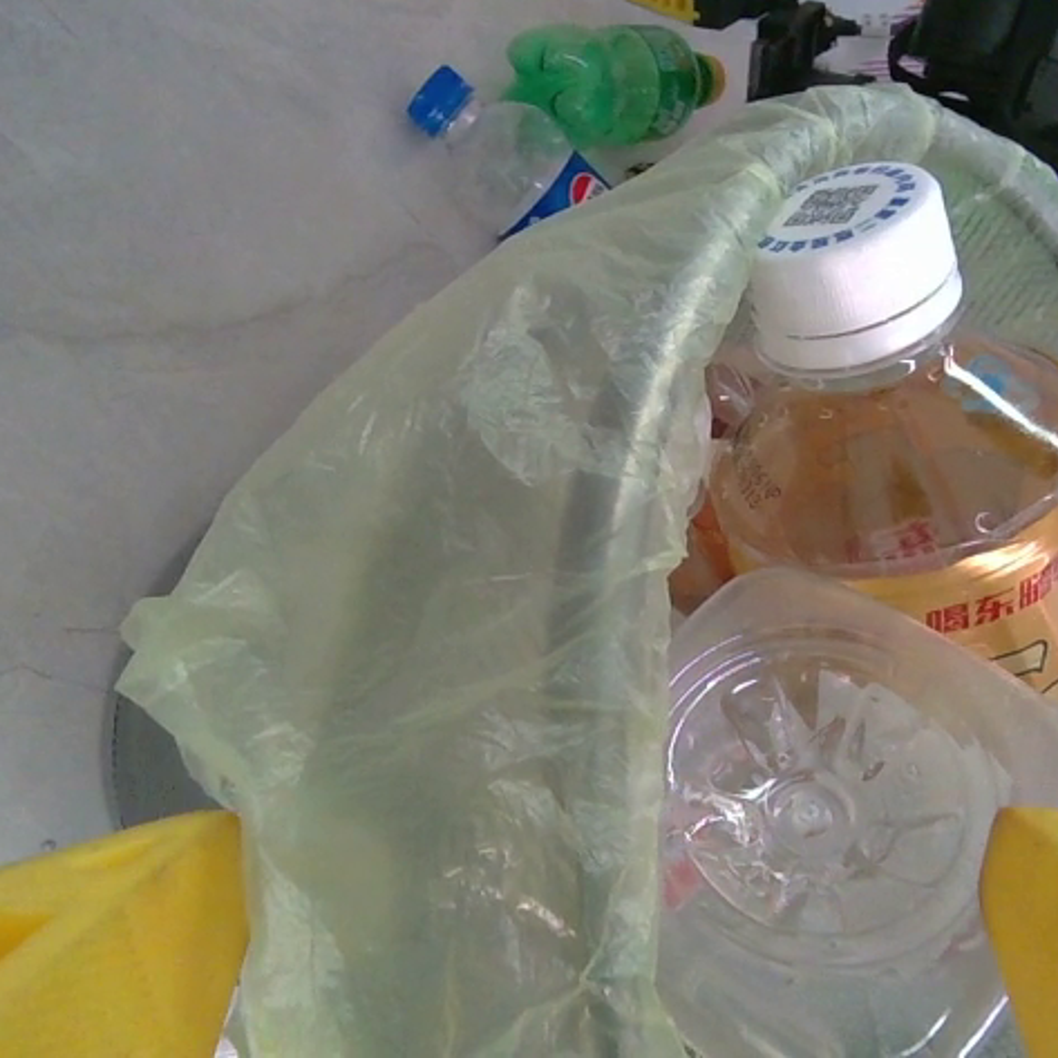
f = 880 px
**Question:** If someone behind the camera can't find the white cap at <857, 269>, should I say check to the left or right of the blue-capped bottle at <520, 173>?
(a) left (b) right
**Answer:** b

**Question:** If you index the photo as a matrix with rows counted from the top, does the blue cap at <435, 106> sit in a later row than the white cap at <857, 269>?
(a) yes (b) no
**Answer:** b

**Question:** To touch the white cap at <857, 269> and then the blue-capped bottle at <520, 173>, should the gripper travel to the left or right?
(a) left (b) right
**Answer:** a

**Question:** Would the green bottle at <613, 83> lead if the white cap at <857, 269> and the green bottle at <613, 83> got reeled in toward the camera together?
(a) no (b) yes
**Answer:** a

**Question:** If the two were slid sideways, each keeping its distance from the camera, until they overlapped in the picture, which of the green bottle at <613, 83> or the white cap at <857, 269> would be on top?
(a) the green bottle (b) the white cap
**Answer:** b

